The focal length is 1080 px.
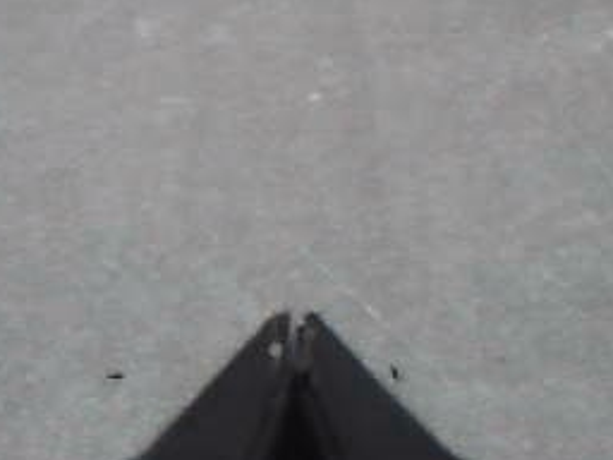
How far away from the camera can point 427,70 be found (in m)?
0.403

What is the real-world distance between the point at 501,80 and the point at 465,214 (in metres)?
0.083

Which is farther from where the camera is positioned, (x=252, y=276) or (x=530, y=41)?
(x=530, y=41)

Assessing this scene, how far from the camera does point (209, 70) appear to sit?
40.7 cm

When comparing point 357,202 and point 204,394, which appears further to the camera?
point 357,202

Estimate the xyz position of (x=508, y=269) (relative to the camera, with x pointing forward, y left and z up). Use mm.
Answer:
(317, -58, -11)

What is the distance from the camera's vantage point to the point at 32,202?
34.7cm

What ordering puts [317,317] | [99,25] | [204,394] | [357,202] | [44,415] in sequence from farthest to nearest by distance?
[99,25]
[357,202]
[317,317]
[44,415]
[204,394]

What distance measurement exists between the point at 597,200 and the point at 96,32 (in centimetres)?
21.0

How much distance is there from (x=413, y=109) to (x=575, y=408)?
140 millimetres

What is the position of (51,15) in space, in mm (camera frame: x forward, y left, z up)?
(445, 106, 89)

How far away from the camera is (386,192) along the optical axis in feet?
1.134

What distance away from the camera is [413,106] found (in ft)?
1.261

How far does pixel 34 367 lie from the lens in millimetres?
291

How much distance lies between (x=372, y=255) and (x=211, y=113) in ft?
0.312

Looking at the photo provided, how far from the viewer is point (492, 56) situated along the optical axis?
1.346ft

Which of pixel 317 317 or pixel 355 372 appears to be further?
pixel 317 317

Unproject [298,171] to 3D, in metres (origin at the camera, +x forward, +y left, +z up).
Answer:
(0.356, 0.003, 0.019)

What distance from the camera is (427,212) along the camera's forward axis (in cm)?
33.7

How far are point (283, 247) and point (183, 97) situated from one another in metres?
0.095

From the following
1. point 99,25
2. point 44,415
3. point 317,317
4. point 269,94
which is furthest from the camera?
point 99,25

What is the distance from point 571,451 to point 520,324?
0.043 meters

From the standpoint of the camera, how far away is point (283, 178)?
1.156 feet
